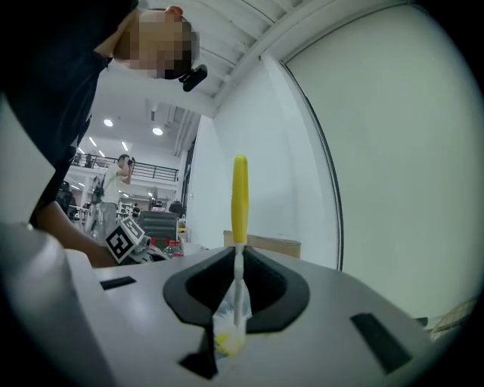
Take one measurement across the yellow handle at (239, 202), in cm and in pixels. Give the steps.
True size ≈ 8.8 cm
Opposite edges: (239, 155), (239, 243)
Size in the image = 243 - 155 = 88 px
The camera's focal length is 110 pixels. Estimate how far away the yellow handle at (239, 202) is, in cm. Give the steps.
Depth = focal length · true size / size in the image = 110 · 8.8 / 88 = 11.0 cm
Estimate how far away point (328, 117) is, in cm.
48.1
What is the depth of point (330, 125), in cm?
47.3
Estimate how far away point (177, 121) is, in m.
4.272
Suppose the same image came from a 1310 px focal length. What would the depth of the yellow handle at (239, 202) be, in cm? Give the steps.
Depth = focal length · true size / size in the image = 1310 · 8.8 / 88 = 131.0 cm
